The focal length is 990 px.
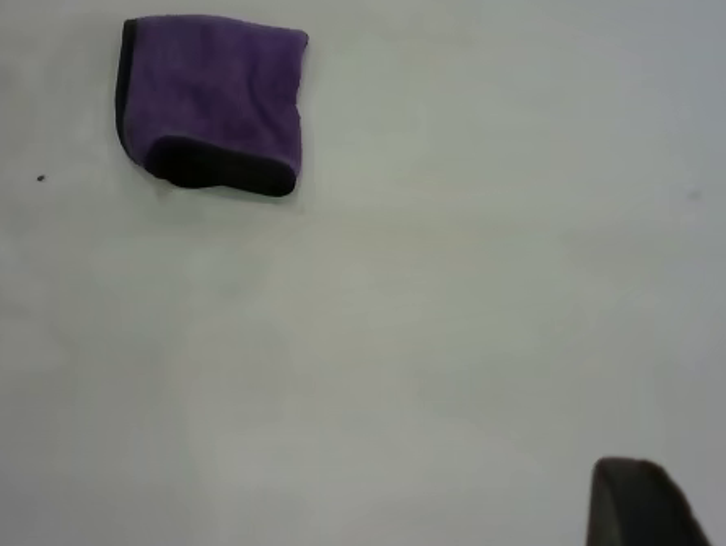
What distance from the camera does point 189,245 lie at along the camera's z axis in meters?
0.541

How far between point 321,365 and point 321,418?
28 millimetres

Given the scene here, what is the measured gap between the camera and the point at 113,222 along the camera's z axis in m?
0.547

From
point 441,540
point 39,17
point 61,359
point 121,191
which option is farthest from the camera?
point 39,17

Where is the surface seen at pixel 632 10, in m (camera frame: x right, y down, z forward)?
(0.170, -0.166, 0.632)

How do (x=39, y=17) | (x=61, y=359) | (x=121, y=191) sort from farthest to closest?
(x=39, y=17) → (x=121, y=191) → (x=61, y=359)

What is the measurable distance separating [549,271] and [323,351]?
131mm

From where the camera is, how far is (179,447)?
485mm

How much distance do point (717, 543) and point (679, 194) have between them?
0.194 metres

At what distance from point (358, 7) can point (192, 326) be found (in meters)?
0.243

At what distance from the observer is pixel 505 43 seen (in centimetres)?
61.7

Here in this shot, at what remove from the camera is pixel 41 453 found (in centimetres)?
48.2

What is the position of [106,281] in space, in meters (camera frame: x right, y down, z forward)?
(-0.138, 0.004, 0.529)

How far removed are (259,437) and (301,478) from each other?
0.096ft

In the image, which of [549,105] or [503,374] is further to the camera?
[549,105]

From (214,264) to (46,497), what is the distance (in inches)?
5.75

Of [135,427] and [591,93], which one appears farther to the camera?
[591,93]

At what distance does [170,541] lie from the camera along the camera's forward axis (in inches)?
18.21

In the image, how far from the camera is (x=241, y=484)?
0.477 m

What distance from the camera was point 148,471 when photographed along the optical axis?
0.479 metres

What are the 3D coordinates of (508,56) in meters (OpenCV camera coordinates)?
(0.090, -0.134, 0.612)

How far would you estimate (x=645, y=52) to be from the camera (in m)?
0.615

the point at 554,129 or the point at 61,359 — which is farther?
the point at 554,129
